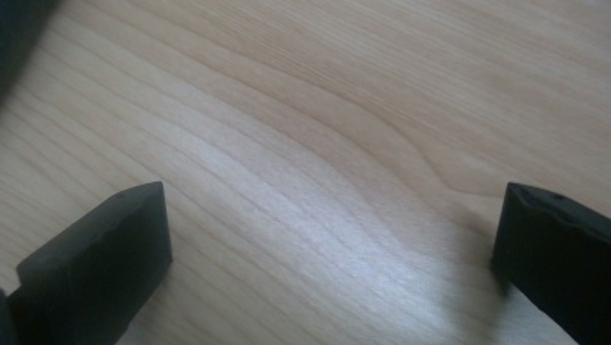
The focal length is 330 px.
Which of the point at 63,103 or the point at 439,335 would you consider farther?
the point at 63,103

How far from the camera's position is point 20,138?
0.112 meters

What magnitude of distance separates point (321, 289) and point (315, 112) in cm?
6.0

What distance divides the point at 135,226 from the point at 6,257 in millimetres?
57

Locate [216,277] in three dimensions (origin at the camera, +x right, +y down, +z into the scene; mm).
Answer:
(-25, 29, 93)

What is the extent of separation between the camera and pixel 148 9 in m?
0.142

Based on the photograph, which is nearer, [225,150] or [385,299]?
[385,299]

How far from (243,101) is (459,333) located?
0.322 ft

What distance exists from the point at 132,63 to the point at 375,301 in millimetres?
122

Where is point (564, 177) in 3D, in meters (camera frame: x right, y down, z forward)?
(0.084, 0.002, 0.107)

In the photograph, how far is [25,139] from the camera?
0.367 feet

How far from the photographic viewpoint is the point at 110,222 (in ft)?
0.209

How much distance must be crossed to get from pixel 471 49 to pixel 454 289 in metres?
0.094

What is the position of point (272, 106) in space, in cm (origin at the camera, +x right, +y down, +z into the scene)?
(-1.2, -2.4, 11.9)

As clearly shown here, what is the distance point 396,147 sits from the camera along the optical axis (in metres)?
0.112

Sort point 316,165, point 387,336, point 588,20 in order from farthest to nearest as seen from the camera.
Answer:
1. point 588,20
2. point 316,165
3. point 387,336

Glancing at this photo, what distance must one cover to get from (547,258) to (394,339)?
41mm

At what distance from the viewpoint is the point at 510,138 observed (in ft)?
0.374

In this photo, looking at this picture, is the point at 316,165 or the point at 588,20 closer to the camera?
the point at 316,165

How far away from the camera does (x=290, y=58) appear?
129mm

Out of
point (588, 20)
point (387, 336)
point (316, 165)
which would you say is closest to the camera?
point (387, 336)

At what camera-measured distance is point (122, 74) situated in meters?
0.125

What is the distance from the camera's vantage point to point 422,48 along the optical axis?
13.3 cm
